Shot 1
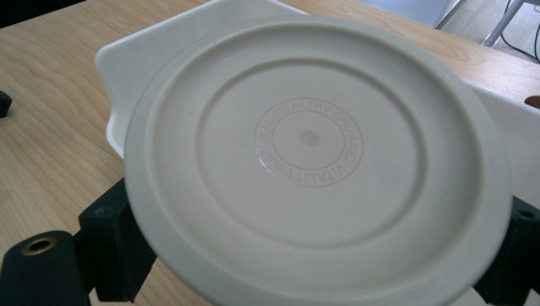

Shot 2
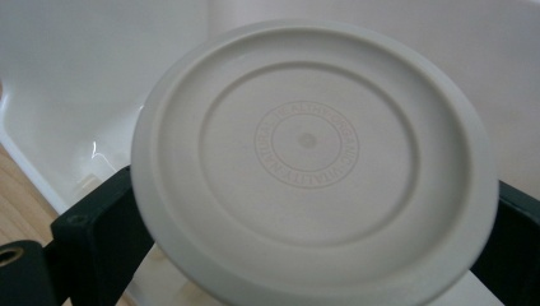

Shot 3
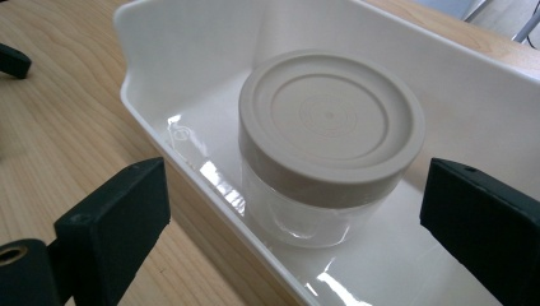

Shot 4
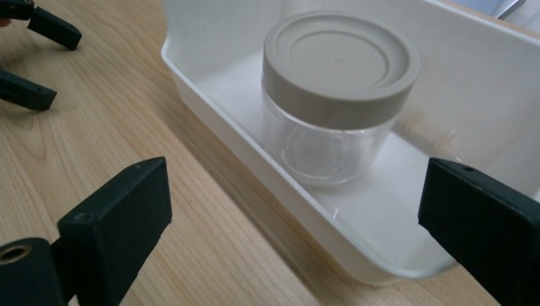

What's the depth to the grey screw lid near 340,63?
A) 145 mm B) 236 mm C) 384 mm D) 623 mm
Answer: A
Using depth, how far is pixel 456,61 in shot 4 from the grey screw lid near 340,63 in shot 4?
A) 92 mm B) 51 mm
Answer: A
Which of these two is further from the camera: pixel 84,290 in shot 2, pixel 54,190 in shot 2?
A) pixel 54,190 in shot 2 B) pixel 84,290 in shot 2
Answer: A
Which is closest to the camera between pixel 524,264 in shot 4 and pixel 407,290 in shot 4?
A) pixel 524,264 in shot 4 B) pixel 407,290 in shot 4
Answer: A
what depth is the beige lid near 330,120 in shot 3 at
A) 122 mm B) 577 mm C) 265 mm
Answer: A
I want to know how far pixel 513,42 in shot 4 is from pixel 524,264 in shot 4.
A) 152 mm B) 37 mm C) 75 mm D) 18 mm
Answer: A
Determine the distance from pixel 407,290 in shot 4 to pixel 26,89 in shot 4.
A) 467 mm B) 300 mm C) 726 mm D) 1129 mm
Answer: B
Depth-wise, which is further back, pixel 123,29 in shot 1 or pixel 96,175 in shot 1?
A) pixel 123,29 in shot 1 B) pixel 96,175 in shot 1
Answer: A
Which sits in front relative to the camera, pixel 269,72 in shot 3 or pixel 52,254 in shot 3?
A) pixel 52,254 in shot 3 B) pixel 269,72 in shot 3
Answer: A
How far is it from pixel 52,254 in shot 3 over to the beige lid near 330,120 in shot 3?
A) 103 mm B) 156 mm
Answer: A
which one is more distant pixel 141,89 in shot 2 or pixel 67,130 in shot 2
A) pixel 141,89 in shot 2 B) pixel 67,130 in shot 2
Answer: A
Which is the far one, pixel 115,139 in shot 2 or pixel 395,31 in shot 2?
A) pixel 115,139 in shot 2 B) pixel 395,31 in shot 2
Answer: A
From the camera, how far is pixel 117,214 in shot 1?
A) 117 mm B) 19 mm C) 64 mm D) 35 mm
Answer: C
